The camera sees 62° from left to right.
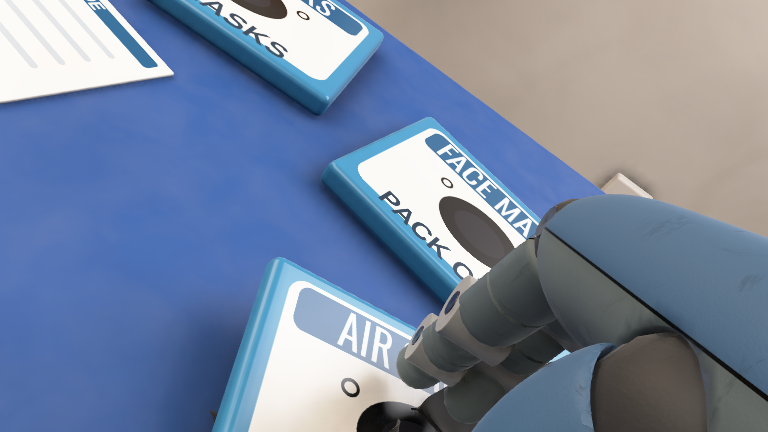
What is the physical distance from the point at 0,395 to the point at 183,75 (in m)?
0.27

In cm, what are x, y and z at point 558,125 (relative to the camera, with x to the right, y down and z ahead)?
(54.3, -28.2, 198.5)

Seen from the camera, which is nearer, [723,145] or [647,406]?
[647,406]

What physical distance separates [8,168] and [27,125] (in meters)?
0.04

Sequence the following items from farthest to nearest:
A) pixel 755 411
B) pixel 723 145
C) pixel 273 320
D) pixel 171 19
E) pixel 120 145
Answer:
pixel 723 145
pixel 171 19
pixel 120 145
pixel 273 320
pixel 755 411

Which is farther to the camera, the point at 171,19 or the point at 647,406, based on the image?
the point at 171,19

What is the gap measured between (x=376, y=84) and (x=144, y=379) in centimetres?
38.1

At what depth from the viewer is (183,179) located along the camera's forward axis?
1.310ft

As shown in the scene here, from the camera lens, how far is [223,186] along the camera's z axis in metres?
0.41

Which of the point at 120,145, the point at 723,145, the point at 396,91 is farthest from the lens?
the point at 723,145

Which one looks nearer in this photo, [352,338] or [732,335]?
[732,335]

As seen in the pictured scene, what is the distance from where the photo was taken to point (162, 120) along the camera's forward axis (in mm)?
424

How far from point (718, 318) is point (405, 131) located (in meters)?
0.44

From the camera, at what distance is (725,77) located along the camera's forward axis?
1.76 meters

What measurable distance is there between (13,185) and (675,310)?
332 millimetres

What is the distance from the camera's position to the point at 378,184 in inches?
18.21

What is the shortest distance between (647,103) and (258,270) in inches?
68.75

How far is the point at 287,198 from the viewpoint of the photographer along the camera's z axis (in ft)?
1.44

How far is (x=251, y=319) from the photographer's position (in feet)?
1.01

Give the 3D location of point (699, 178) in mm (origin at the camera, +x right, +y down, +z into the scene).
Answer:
(955, -114, 1931)

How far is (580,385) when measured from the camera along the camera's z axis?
114 mm

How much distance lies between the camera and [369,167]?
471 millimetres

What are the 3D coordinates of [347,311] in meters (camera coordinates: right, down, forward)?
(-0.019, 0.051, 0.339)
